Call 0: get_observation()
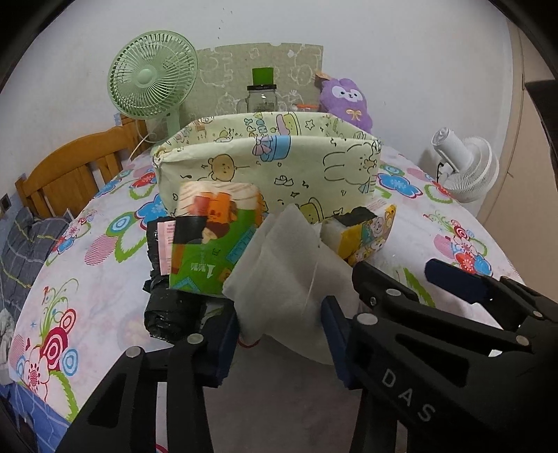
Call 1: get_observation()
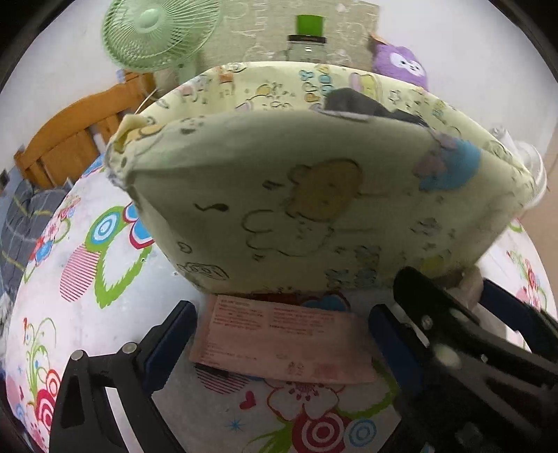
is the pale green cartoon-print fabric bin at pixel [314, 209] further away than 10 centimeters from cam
no
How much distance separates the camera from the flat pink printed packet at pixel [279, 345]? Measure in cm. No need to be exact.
10
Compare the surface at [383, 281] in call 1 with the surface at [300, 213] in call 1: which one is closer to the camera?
surface at [300, 213] in call 1
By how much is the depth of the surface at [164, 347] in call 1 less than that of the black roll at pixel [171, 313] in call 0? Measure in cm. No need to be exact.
5
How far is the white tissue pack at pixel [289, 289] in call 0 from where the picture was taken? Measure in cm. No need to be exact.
11
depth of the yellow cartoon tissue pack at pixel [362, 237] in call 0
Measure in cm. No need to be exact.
15
